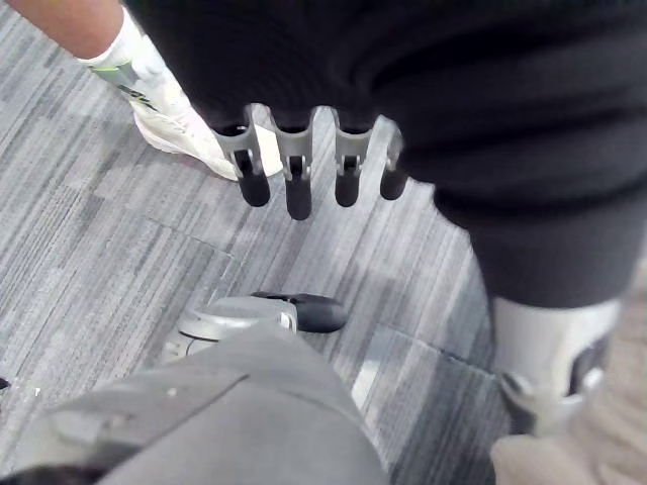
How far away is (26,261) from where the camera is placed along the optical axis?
1.796 ft

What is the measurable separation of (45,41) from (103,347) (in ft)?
2.064

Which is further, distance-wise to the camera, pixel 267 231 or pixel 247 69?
pixel 267 231

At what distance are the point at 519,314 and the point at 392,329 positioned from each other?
1.742ft

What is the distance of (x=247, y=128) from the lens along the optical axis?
0.120m

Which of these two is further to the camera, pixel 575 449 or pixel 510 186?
pixel 575 449

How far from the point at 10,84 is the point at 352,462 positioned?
894 mm

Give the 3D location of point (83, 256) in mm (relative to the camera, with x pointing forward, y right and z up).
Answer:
(558, -452, -9)

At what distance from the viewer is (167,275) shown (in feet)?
1.857

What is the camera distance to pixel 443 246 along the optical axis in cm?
62.0

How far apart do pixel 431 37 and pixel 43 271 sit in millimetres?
734

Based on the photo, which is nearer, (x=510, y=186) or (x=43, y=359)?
(x=510, y=186)

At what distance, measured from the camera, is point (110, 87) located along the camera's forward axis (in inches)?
24.15

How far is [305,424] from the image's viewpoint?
17.1 centimetres

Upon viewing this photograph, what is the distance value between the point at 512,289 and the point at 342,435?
15.3cm

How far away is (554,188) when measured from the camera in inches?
2.01

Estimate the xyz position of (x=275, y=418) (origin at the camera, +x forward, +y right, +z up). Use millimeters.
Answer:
(164, -31, -89)

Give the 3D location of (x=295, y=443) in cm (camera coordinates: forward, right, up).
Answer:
(15.6, -1.9, -9.7)

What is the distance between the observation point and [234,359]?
0.220 meters

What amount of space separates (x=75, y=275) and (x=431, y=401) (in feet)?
2.256

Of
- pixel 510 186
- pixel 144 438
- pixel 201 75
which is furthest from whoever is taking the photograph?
pixel 144 438

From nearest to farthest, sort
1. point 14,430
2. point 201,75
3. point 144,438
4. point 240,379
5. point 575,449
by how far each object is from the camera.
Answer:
point 201,75, point 144,438, point 240,379, point 575,449, point 14,430

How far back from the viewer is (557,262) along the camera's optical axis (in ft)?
0.200
